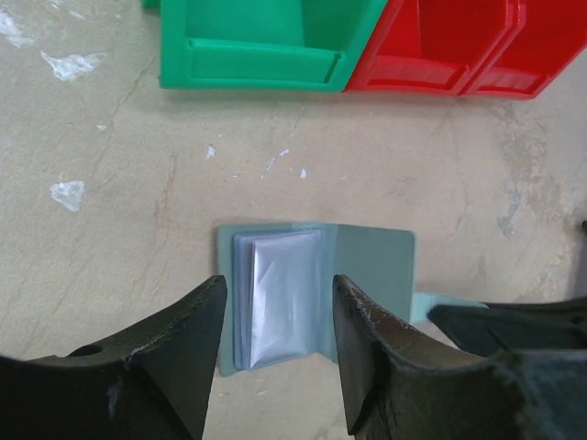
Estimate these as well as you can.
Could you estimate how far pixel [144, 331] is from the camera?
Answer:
roughly 3.4 inches
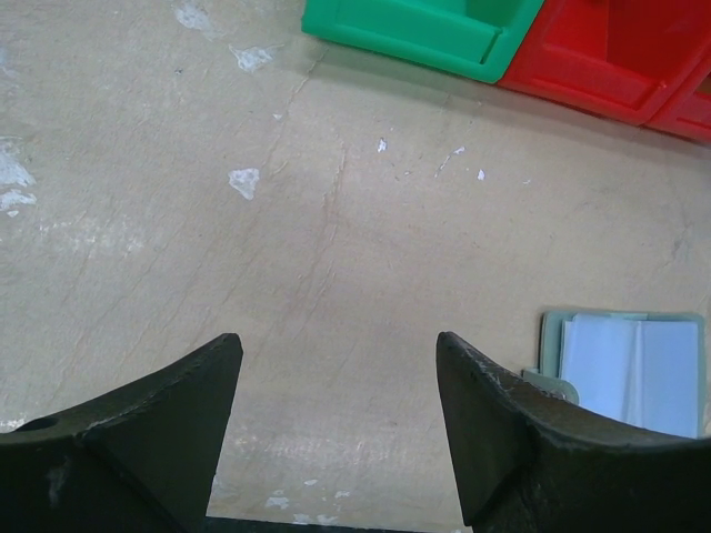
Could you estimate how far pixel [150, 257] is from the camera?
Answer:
roughly 8.7 inches
